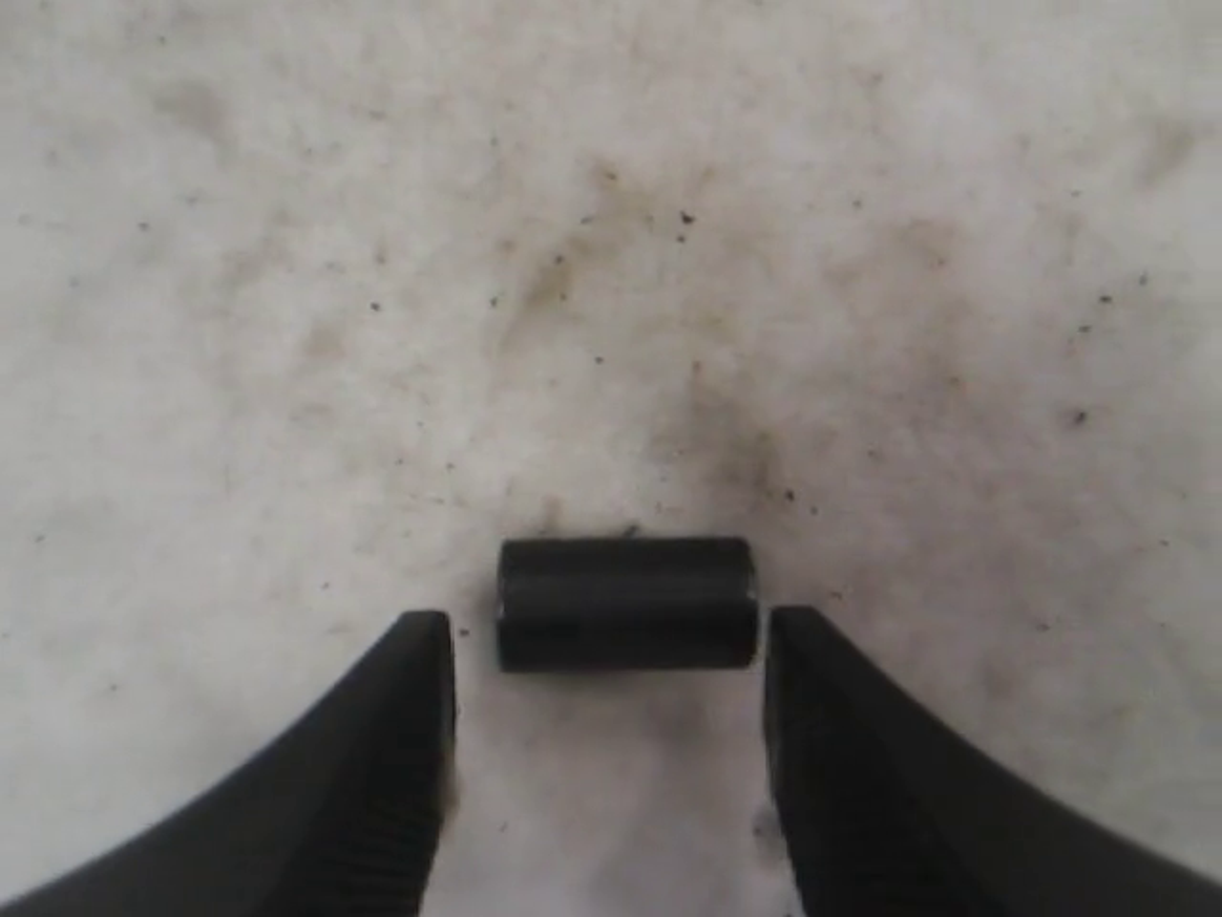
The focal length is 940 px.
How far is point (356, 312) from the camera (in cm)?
12.9
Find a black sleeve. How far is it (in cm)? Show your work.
Location: (625, 604)
Edges: (499, 604), (757, 604)
Apparent size = 757 - 499 = 258 px
Physical size ~ 3.4 cm
Depth = focal length * physical size / apparent size = 940 * 3.4 / 258 = 12.4 cm
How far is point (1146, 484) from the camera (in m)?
0.135
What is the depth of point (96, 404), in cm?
13.0
